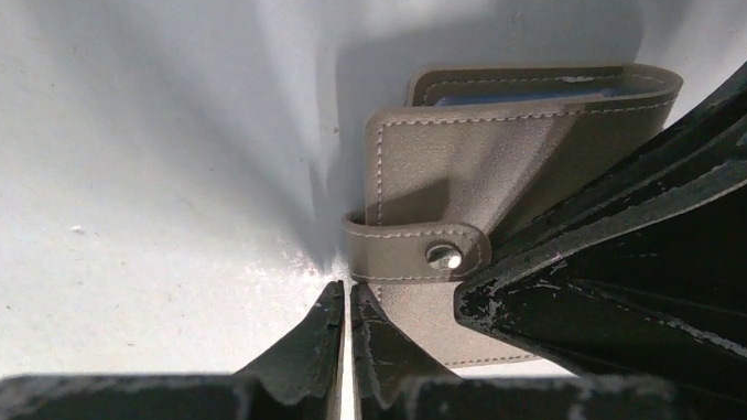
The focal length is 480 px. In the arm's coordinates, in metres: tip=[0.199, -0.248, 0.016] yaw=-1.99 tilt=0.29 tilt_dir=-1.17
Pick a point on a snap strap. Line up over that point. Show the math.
Snap strap: at (412, 254)
Where the gripper would land: (341, 275)
Error right in the image ≈ 0.018 m
Error up in the image ≈ 0.018 m
Image right, in the arm's axes = (cos(yaw), sin(yaw)) = (cos(-1.99), sin(-1.99)) = (-0.407, -0.913)
Image up, in the arm's axes = (-sin(yaw), cos(yaw)) = (0.913, -0.407)
Move = error right × image right + error up × image up = 0.018 × (-0.407, -0.913) + 0.018 × (0.913, -0.407) = (0.009, -0.024) m
Target = tip + move = (0.199, -0.248) + (0.009, -0.024) = (0.208, -0.272) m
Length of the move = √(0.009² + (-0.024)²) = 0.026 m
Lined up before moving (within 0.02 m)? 0.026 ≥ 0.02, so no
